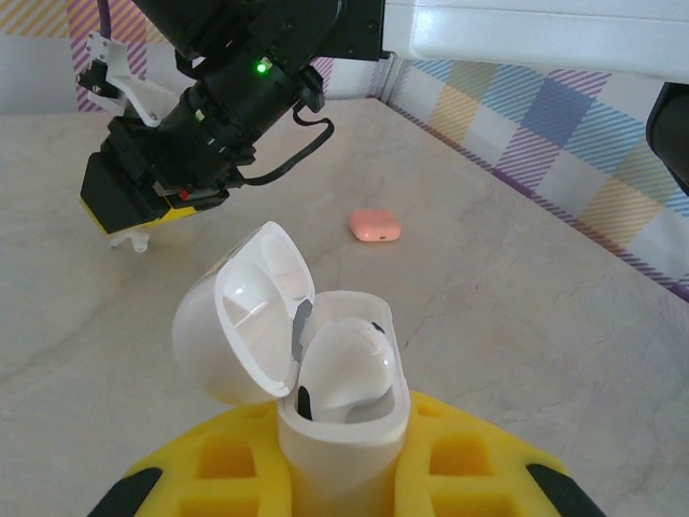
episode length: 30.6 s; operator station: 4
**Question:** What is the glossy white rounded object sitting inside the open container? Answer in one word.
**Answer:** Earbud

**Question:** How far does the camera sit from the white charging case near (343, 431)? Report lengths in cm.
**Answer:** 5.8 cm or so.

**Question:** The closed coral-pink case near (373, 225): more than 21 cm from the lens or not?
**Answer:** yes

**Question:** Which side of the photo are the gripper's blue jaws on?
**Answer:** The jaws are yellow, at the bottom.

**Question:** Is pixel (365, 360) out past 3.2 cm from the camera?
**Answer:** yes

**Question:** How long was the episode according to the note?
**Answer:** 30.6 s

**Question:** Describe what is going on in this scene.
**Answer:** A gripper with yellow jaws holds an open white earbud case above a pale marbled surface, with a small closed pink case lying farther back. A black robot arm with a green light reaches in from the upper left. Checked, multicoloured fabric hangs around the edges of the surface.

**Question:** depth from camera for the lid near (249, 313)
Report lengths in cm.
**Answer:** It's 6.8 cm away.

